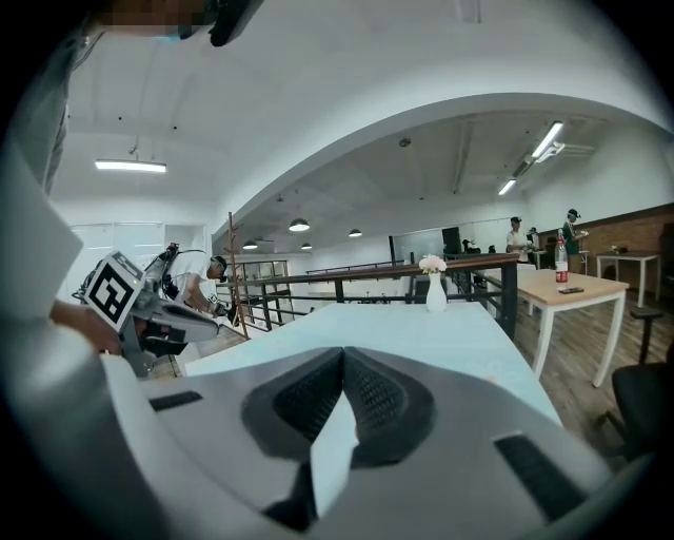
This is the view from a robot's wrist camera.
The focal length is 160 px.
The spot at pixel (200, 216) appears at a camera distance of 9 feet.
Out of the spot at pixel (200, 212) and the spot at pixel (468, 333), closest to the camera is the spot at pixel (468, 333).
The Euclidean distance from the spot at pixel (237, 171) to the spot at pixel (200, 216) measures 5 feet.
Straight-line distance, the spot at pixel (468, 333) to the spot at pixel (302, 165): 6 feet.
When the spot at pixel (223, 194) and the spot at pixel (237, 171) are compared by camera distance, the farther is the spot at pixel (223, 194).
